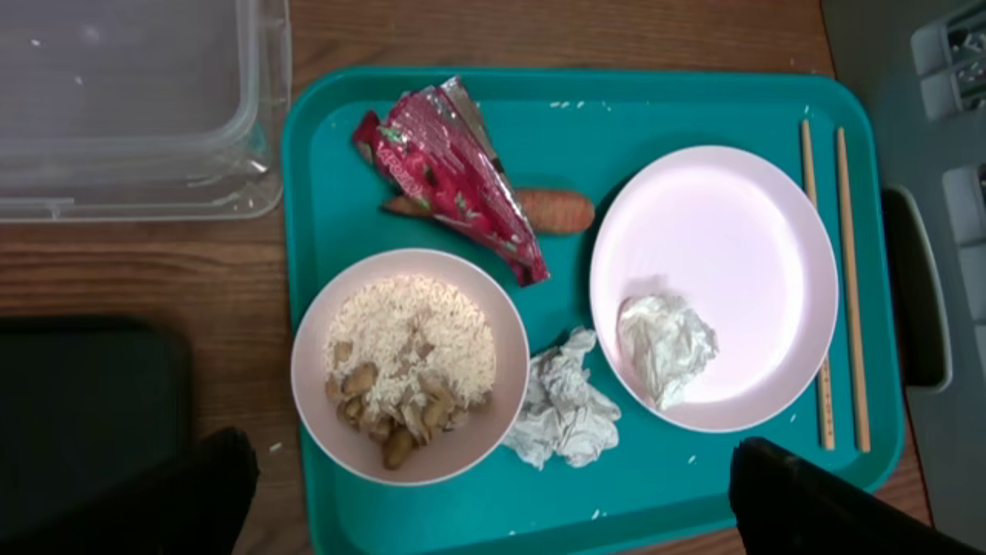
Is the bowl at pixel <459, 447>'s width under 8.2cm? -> no
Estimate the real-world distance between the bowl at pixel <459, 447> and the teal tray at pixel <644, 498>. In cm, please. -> 14.1cm
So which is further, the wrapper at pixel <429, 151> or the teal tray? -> the teal tray
